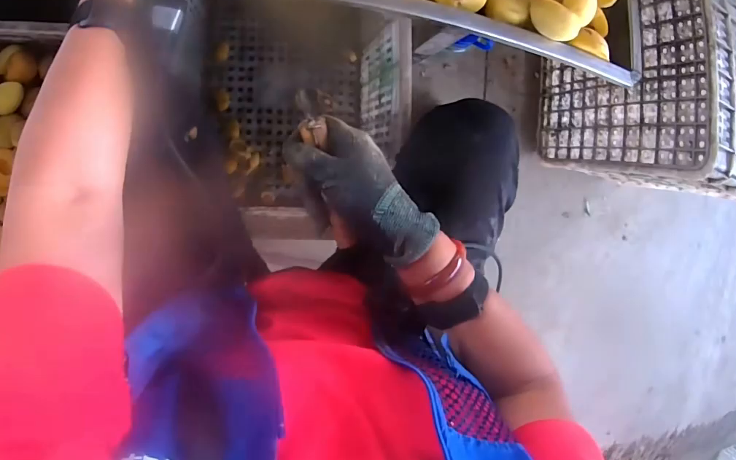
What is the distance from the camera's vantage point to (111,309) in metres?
0.213

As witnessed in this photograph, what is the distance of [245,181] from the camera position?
2.806 ft

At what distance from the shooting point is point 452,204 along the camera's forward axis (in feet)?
1.655

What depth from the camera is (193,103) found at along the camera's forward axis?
0.767 metres

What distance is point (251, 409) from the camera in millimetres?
217

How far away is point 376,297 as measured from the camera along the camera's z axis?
1.439 feet

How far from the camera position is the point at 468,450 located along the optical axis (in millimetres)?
251

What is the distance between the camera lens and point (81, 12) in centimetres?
27.9

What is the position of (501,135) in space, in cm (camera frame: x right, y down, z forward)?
(15.1, -10.4, 47.8)

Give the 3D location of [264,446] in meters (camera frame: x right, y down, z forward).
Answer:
(-0.049, 0.110, 0.204)

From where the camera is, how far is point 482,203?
484 millimetres
